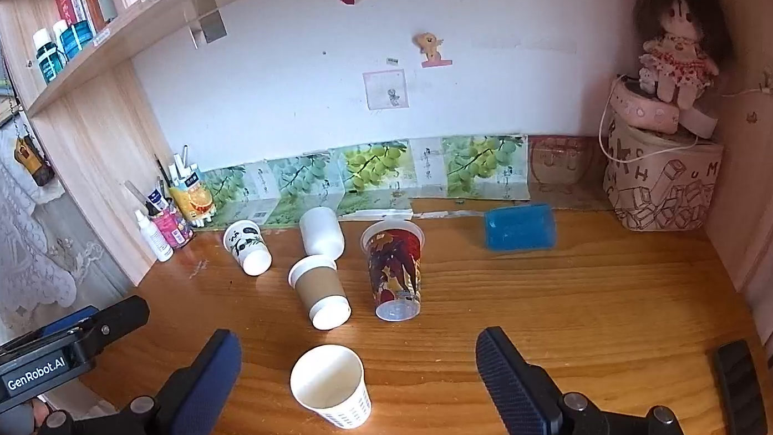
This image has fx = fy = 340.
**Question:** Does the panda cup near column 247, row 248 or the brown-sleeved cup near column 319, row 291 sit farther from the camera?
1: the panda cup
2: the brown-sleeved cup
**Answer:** 1

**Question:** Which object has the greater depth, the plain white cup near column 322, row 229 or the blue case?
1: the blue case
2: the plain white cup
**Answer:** 2

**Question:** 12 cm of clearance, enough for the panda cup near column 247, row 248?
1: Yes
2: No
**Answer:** 1

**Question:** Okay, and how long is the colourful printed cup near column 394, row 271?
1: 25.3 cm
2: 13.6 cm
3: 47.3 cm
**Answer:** 2

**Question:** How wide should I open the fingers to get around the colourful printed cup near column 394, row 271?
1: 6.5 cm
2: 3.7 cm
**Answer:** 1

